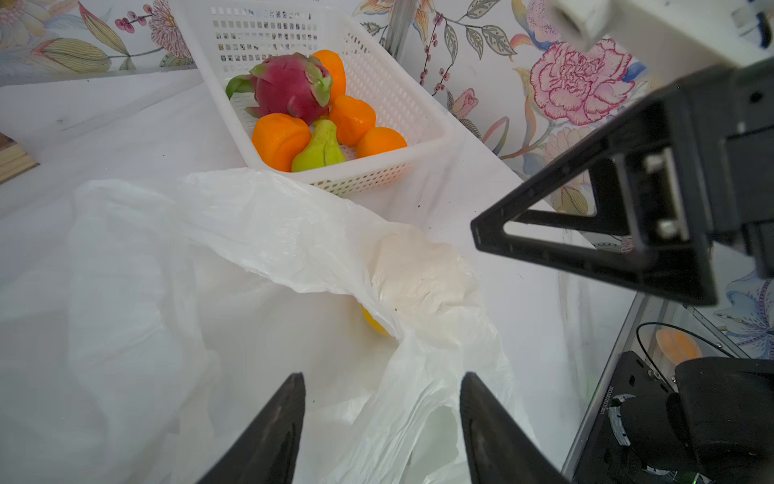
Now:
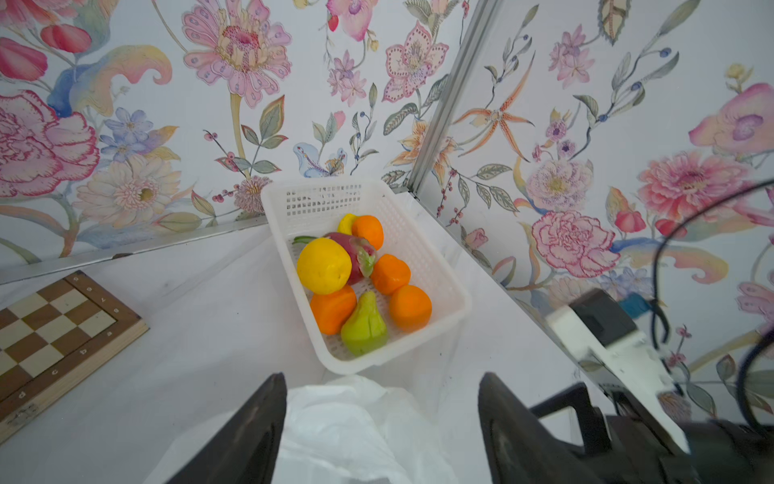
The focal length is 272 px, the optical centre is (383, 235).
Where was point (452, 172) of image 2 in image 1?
[438, 18]
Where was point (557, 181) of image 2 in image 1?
out of view
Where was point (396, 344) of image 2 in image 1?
[355, 160]
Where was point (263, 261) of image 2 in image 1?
[196, 106]
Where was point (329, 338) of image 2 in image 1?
hidden
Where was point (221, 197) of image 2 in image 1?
[129, 24]
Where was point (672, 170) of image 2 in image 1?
out of view
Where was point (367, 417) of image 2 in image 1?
[306, 212]
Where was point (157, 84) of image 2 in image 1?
out of view
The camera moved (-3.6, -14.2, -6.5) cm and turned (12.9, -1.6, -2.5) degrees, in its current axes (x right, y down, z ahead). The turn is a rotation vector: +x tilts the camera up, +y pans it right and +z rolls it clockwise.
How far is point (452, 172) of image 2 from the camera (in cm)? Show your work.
Same point in image 1: (438, 18)
Lens distortion: small, but non-square pixels can throw off triangulation
Depth by eye ≈ 76.7 cm
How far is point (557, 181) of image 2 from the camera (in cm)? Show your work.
Same point in image 1: out of view, so can't triangulate
Depth by eye ≈ 57.1 cm
